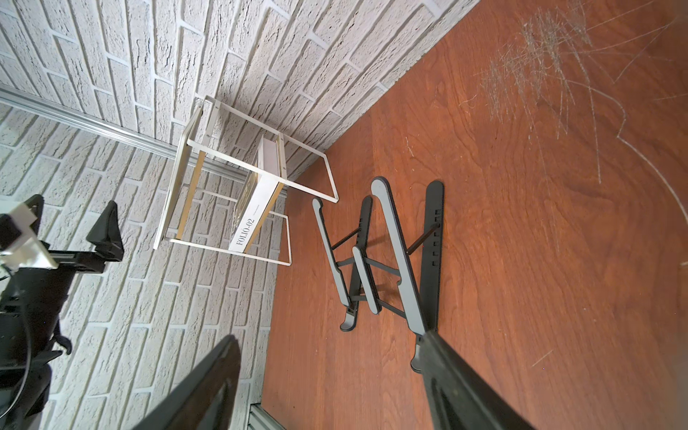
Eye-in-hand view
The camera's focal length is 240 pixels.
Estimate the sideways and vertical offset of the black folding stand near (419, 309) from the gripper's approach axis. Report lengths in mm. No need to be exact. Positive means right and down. 114, 165
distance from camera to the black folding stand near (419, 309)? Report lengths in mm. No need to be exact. 321
